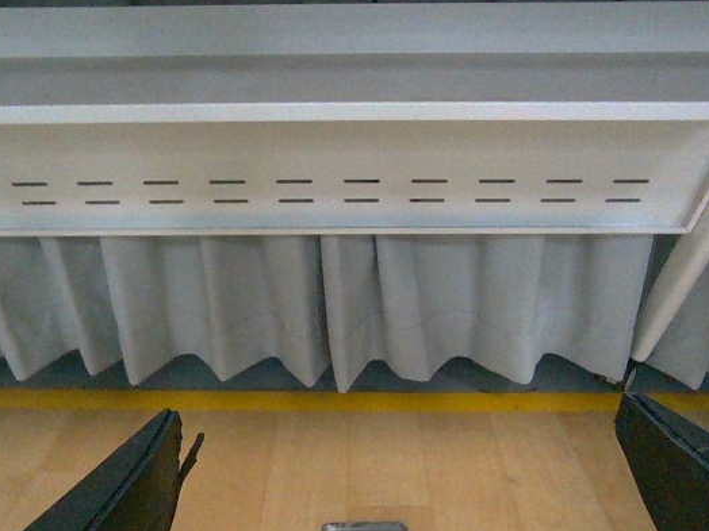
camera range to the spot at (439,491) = 767 millimetres
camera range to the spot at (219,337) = 872 millimetres
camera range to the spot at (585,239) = 820 millimetres
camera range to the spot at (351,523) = 692 millimetres
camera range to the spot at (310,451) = 821 millimetres
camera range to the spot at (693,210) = 765 millimetres
